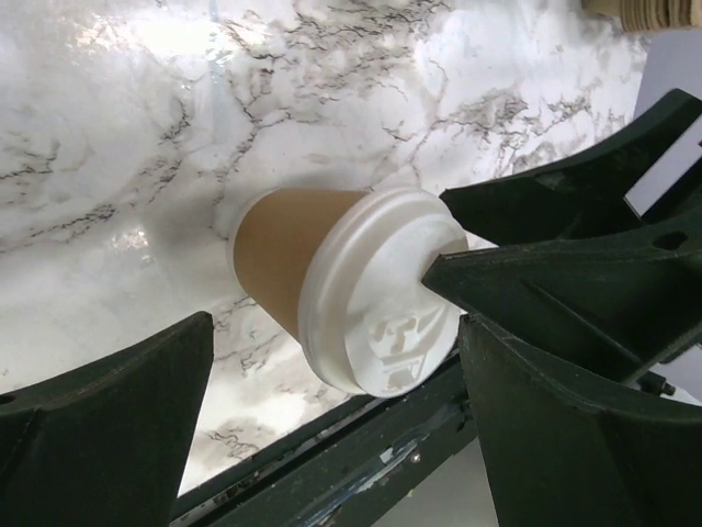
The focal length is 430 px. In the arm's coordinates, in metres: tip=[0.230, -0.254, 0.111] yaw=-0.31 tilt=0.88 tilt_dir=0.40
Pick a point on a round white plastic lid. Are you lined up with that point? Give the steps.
Round white plastic lid: at (376, 332)
Spot straight below the gripper: (320, 315)
Error right in the image ≈ 0.020 m
Error up in the image ≈ -0.011 m
Image right, in the arm's axes = (cos(yaw), sin(yaw)) = (cos(-0.31), sin(-0.31)) = (0.952, -0.305)
Image up, in the arm's axes = (-sin(yaw), cos(yaw)) = (0.305, 0.952)
Move = error right × image right + error up × image up = 0.020 × (0.952, -0.305) + (-0.011) × (0.305, 0.952) = (0.016, -0.017) m
Target = tip + move = (0.230, -0.254) + (0.016, -0.017) = (0.246, -0.271) m
Distance to move = √(0.016² + (-0.017)²) = 0.023 m
Lined up (within 0.02 m)? 0.023 ≥ 0.02, so no
